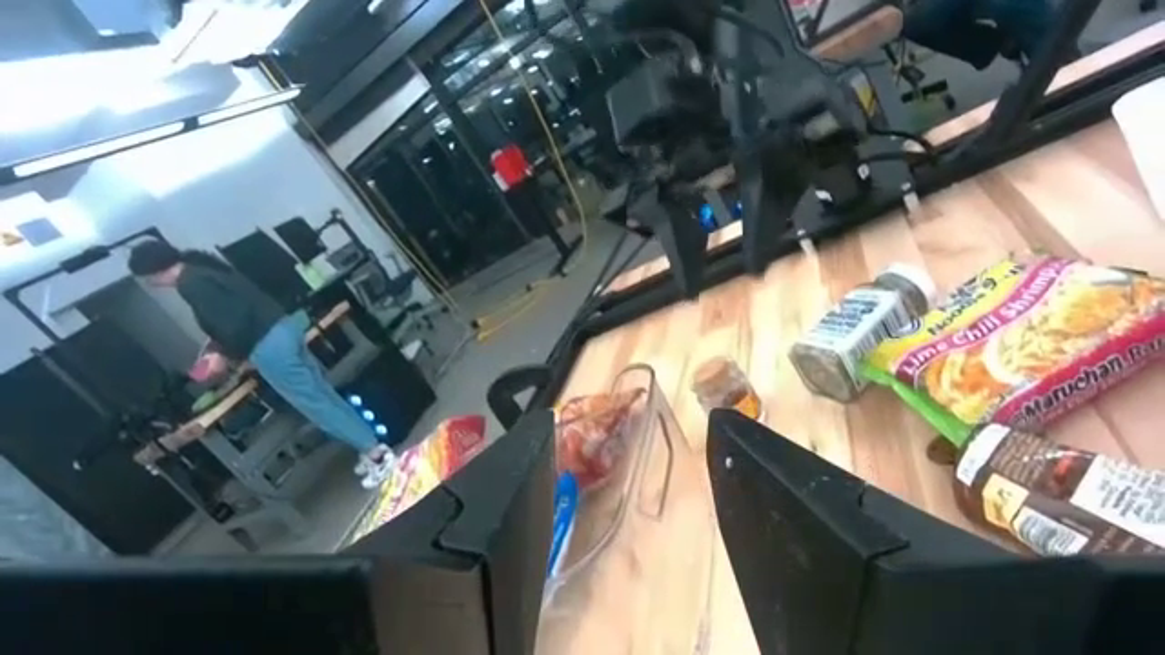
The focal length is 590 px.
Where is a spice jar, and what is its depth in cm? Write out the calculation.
Position in the image: (721, 388)
Edge pixels: (692, 379), (755, 391)
Size in the image = √((755 − 692)² + (391 − 379)²) = 64 px
True size ≈ 4.8 cm
Depth = focal length × true size / size in the image = 590 × 4.8 / 64 = 44.2 cm
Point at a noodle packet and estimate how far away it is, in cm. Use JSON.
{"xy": [1045, 328], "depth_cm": 31.2}
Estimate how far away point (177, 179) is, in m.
4.125
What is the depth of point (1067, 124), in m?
0.525
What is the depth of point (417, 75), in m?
4.698
